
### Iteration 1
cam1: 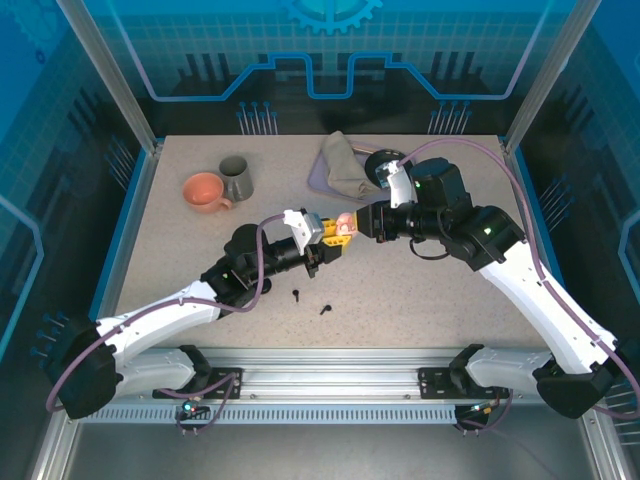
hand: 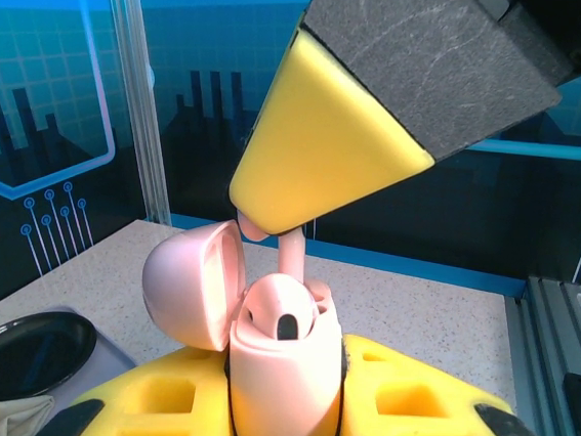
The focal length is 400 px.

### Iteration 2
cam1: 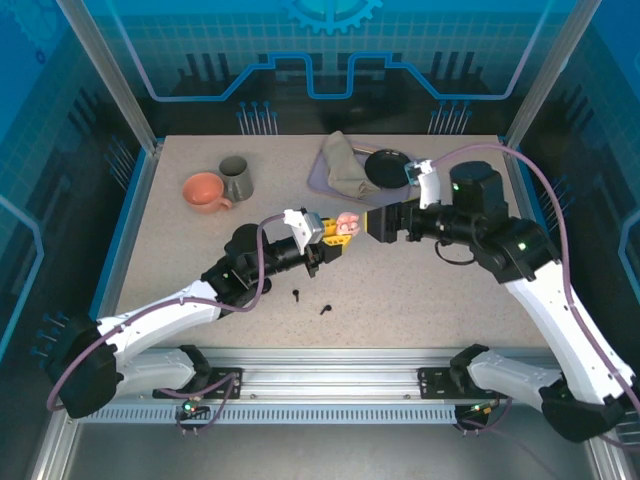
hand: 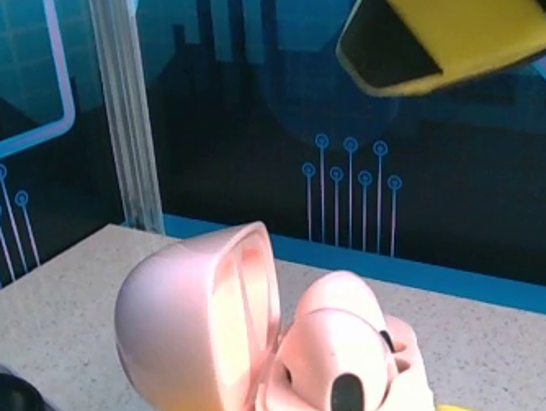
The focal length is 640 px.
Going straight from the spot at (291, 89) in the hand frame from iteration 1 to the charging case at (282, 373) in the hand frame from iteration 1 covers 50 millimetres.
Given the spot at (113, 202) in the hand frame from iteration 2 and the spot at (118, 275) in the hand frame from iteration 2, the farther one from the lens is the spot at (113, 202) in the hand frame from iteration 2.
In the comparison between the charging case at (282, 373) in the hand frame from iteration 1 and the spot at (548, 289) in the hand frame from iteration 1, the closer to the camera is the charging case at (282, 373) in the hand frame from iteration 1.
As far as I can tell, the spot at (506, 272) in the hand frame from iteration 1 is 657 millimetres from the camera.
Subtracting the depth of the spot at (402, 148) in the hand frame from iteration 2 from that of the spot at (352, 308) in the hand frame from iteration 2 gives -629 millimetres.
